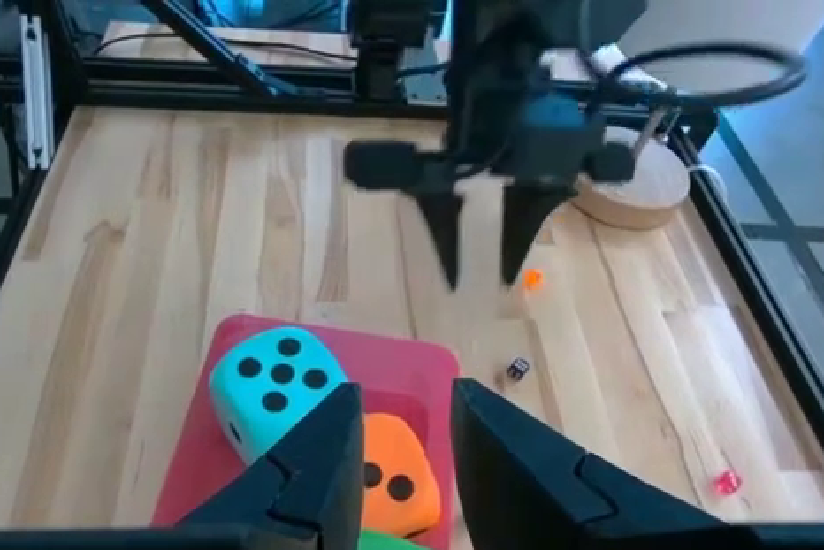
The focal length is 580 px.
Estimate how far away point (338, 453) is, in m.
0.07
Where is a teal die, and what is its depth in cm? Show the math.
Location: (278, 372)
Edge pixels: (221, 424), (318, 338)
Span in pixels = sqrt((318 - 221)^2 + (424 - 338)^2) = 130 px
Actual span ≈ 9.1 cm
Distance = focal length * actual span / span in pixels = 580 * 9.1 / 130 = 40.6 cm
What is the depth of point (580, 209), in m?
0.64
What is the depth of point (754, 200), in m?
2.01
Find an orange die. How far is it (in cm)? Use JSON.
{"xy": [404, 492], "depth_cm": 35.9}
